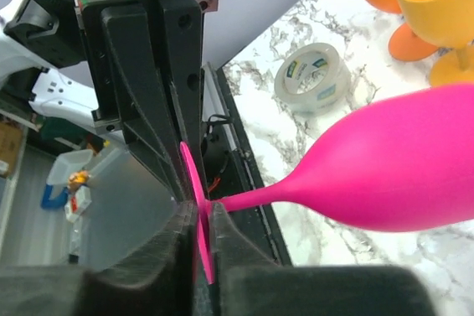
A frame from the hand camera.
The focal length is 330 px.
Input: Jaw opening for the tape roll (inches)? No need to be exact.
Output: 4
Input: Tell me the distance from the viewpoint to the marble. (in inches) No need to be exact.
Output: 23
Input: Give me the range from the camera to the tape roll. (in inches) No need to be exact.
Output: 21
